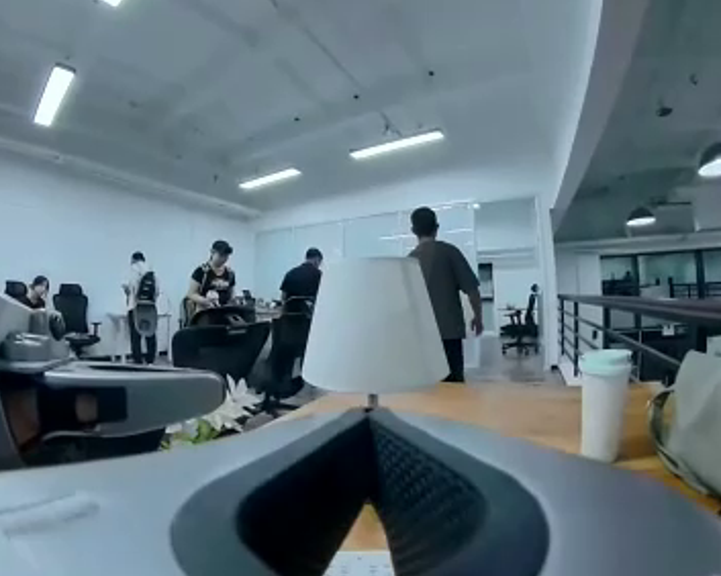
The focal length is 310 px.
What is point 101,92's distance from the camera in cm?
298.7

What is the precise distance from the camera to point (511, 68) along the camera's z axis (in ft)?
9.382

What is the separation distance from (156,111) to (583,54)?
5.073 metres

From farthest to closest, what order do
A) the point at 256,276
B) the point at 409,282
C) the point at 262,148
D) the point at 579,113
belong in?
1. the point at 256,276
2. the point at 262,148
3. the point at 579,113
4. the point at 409,282

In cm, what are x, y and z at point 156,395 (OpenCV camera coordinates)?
(-11.2, 6.1, 15.1)

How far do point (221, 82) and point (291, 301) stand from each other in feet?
10.232

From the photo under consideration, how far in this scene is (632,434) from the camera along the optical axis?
1.553 ft

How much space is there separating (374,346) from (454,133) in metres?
4.721

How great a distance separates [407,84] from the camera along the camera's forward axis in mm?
3375

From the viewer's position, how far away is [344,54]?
2.875 metres

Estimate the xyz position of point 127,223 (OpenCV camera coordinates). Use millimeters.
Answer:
(-3645, -934, 4125)

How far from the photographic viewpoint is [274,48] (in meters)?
2.736

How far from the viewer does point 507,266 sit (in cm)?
508.3

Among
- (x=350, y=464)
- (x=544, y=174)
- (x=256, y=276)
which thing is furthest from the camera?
(x=256, y=276)

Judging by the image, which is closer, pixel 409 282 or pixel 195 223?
pixel 409 282

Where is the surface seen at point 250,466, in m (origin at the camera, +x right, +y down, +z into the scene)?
(-0.026, 0.042, 0.066)

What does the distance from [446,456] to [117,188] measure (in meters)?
5.634

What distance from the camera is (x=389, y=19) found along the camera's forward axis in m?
2.365

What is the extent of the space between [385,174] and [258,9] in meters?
2.988

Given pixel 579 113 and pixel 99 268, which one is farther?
pixel 99 268

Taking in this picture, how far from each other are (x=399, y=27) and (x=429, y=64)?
0.668m

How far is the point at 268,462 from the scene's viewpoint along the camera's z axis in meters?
0.070
